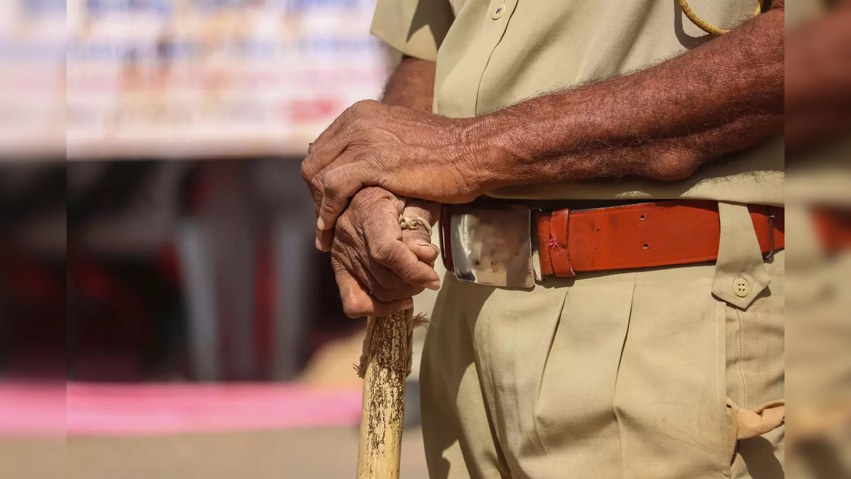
| distance the belt loop @ (738, 257) to the wooden stick @ (385, 398) | 11.3 inches. |
| distance the metal belt buckle @ (492, 245) to the leather belt @ (632, 235) | 4.7 inches. |
| distance the point at (567, 12) to the point at (685, 366) | 11.1 inches. |
